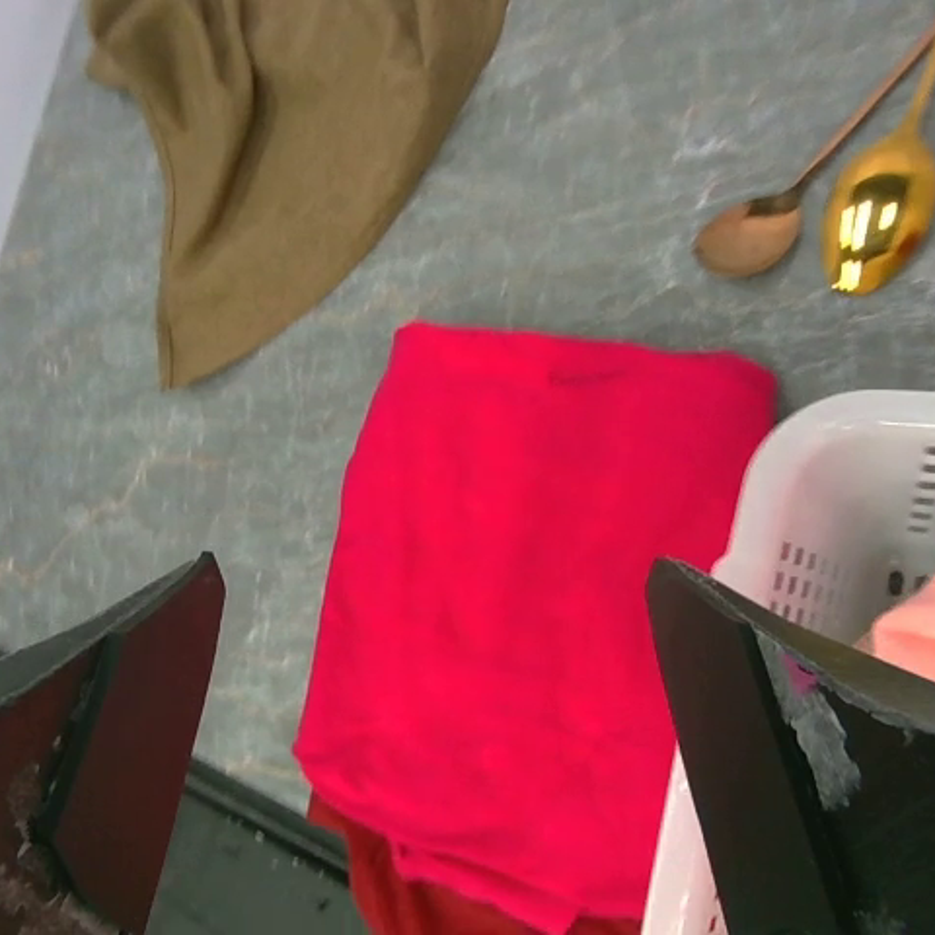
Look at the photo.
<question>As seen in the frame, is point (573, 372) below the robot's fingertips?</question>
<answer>No.</answer>
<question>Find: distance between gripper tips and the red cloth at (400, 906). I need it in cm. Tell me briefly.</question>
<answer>The straight-line distance between the gripper tips and the red cloth at (400, 906) is 29.2cm.</answer>
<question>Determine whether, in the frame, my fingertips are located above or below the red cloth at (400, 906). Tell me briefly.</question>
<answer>The fingertips appear above the red cloth at (400, 906) in the frame.</answer>
